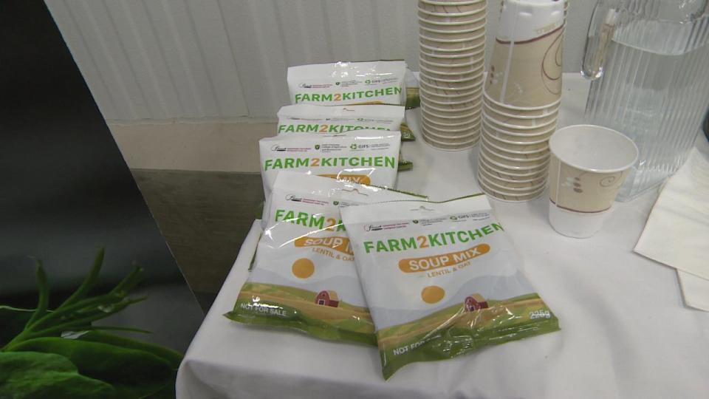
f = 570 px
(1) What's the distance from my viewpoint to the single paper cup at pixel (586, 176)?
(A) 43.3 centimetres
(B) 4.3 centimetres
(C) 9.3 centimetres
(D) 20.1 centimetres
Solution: A
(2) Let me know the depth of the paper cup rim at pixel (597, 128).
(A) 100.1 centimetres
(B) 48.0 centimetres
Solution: B
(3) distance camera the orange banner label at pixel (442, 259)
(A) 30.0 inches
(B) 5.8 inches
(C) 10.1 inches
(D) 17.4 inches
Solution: D
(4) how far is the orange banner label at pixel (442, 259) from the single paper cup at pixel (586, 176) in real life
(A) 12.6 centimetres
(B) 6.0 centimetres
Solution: A
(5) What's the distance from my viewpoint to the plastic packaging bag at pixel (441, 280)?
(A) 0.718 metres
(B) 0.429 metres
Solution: B
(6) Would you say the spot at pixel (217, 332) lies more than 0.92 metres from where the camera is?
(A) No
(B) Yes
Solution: A
